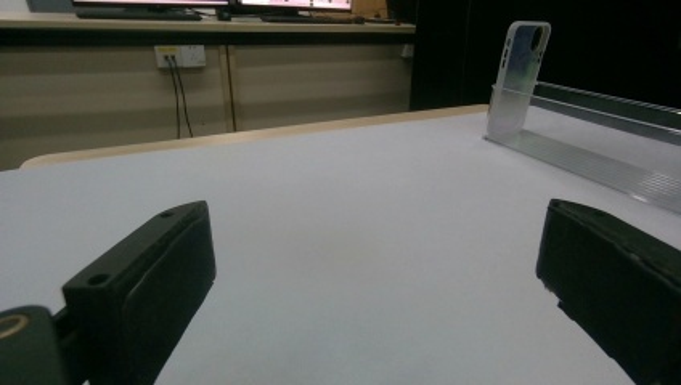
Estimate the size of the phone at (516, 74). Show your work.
True span ~ 13.7 cm
Edges: (500, 133), (532, 21)
Span in pixels = sqrt((532 - 500)**2 + (133 - 21)**2) = 116 px
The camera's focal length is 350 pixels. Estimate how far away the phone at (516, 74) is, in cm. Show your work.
Depth = focal length * true span / span in pixels = 350 * 13.7 / 116 = 41.3 cm
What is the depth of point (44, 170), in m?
0.336
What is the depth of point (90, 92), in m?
1.189
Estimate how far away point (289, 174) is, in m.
0.360
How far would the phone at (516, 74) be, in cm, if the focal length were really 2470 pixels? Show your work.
Depth = focal length * true span / span in pixels = 2470 * 13.7 / 116 = 291.7 cm
